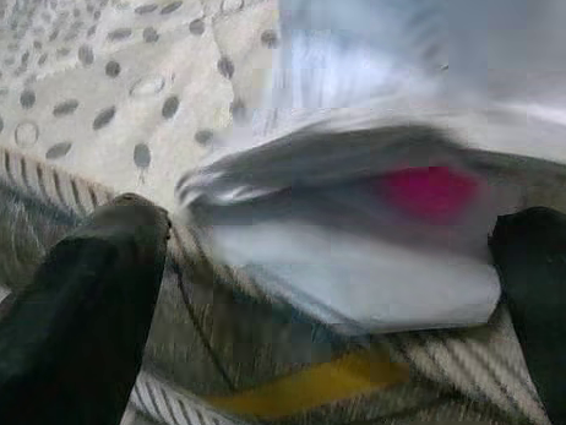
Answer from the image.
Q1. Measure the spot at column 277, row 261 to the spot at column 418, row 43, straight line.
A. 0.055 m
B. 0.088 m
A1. A

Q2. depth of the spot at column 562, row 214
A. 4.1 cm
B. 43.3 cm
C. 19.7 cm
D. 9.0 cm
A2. D

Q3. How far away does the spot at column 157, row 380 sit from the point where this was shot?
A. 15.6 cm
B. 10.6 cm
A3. A

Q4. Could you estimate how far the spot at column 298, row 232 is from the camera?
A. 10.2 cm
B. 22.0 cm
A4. A

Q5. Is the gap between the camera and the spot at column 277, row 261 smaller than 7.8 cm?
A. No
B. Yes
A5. A

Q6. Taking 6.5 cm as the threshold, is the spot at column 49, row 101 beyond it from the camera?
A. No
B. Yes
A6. B

